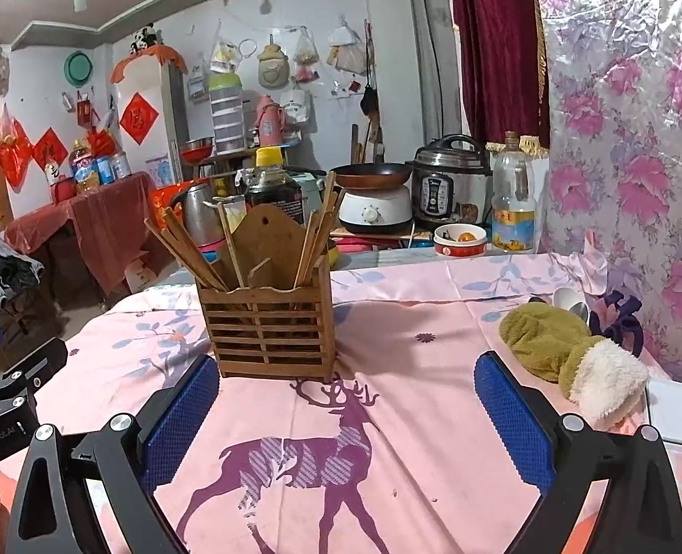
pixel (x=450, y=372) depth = 0.327 m
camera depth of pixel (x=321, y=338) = 0.331 m
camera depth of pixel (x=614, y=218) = 0.389 m
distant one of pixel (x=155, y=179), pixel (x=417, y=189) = pixel (x=155, y=179)
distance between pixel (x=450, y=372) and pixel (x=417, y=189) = 0.690 m
